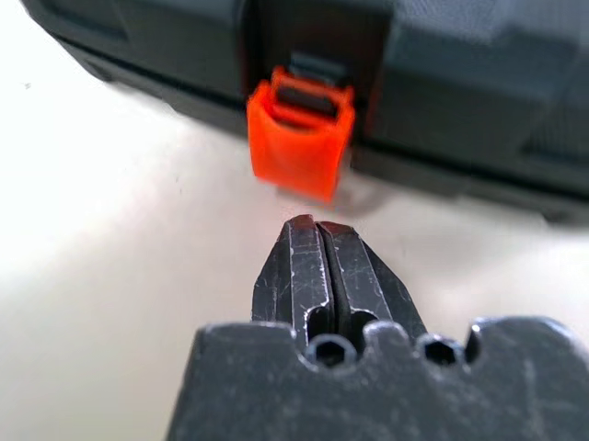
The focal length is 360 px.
Operator: How far off is the spot at (477, 284) from whoever took this picture (millimeters)? Leave out the unit.
Robot: 105
Operator: Determine whether the spot at (173, 220) or the spot at (530, 175) is closer to the camera.
Robot: spot at (530, 175)
Operator: Compute the norm of the vector from the spot at (135, 264) to the spot at (90, 186). I need it in millimeters. Leave out the unit.
Robot: 35
Operator: Range to the spot at (112, 181) (millimeters)? Leave out the unit.
Robot: 128
Operator: How far does the camera sit from the spot at (135, 264) (millimeters)? Leave out the unit.
Robot: 118
Operator: Can you tell how far the spot at (90, 186) is from the camera (millimeters)? Leave out the unit.
Robot: 128
Operator: Could you estimate how far the spot at (547, 224) is from the camera (millimeters)? Leave out the unit.
Robot: 109
